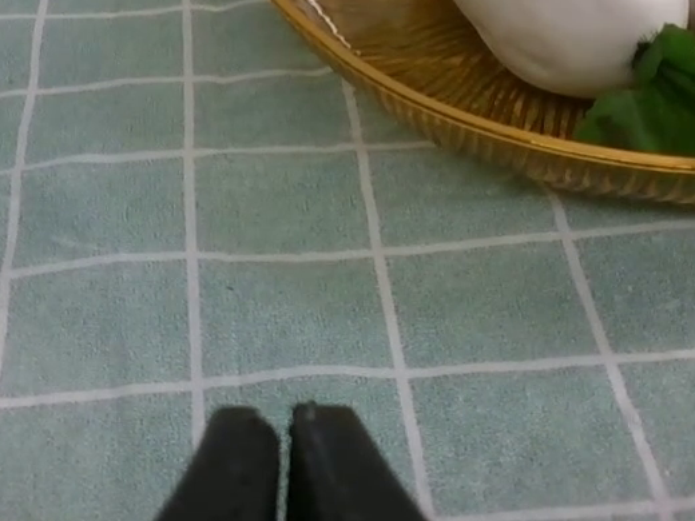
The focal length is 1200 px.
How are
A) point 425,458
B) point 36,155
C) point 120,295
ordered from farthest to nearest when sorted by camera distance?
point 36,155 → point 120,295 → point 425,458

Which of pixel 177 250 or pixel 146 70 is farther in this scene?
pixel 146 70

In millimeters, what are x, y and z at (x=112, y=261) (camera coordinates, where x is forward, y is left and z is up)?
(301, 59, 0)

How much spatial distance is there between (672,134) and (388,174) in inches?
2.87

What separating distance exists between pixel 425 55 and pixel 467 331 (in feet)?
0.369

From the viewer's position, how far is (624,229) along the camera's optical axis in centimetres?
31.2

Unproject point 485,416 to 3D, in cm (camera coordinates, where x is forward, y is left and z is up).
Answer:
(27.0, -3.0, -3.4)

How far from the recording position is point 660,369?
0.919 feet

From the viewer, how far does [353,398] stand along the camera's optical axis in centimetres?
27.2

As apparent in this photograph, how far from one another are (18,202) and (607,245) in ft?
0.503

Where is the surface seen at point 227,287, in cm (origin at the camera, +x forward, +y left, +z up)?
(29.6, 2.9, -0.7)

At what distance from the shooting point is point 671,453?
0.264m

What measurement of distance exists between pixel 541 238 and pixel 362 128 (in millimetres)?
62

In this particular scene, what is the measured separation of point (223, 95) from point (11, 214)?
0.244 feet

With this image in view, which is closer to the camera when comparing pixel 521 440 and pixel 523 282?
pixel 521 440

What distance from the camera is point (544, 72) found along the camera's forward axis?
328 mm

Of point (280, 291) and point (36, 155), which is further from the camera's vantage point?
point (36, 155)

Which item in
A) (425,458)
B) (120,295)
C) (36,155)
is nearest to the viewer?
(425,458)

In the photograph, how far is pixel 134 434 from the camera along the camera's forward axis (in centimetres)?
26.4

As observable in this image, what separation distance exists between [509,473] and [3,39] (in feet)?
0.700

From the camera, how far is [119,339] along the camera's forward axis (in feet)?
0.928

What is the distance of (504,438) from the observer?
0.265m

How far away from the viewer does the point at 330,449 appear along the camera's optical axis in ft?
0.346
